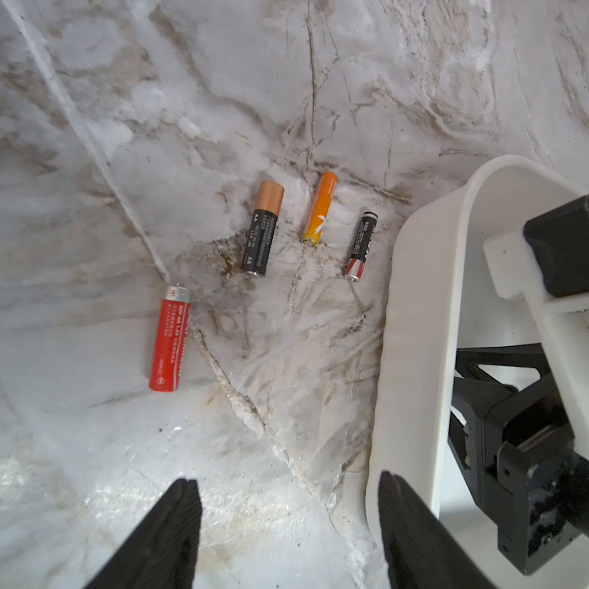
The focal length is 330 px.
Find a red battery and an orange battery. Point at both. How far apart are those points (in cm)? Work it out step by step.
Red battery: at (176, 305), depth: about 16.1 cm
Orange battery: at (327, 182), depth: about 19.6 cm
Gap across the image: about 10.3 cm
Depth gap = 19.6 - 16.1 = 3.5 cm
Distance = sqrt(gap across the image^2 + depth gap^2) = sqrt(10.3^2 + 3.5^2) = 10.9 cm
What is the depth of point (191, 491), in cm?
8.9
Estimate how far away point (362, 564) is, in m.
0.216
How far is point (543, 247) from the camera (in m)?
0.135
